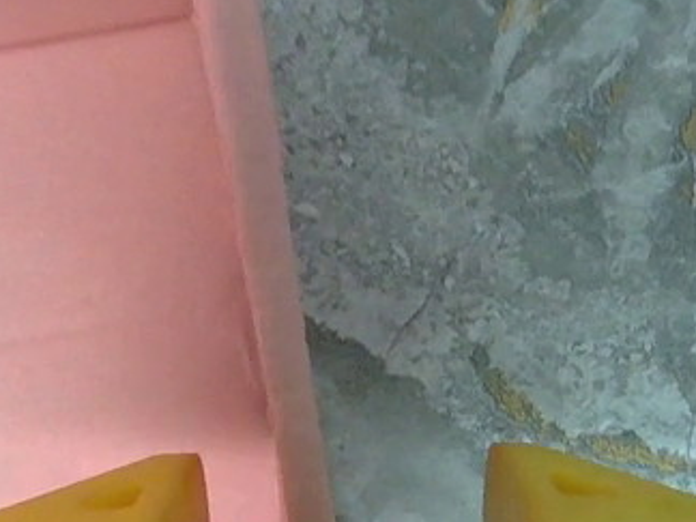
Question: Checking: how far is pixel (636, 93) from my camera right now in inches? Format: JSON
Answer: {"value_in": 4.8}

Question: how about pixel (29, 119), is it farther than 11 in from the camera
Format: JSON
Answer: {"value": false}

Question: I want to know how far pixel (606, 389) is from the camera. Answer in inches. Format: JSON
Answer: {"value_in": 5.1}

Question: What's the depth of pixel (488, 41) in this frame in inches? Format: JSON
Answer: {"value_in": 4.7}

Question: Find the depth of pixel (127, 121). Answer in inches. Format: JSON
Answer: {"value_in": 4.6}

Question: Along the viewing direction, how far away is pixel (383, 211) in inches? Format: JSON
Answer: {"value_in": 4.9}

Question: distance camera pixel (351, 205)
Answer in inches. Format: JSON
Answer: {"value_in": 4.9}

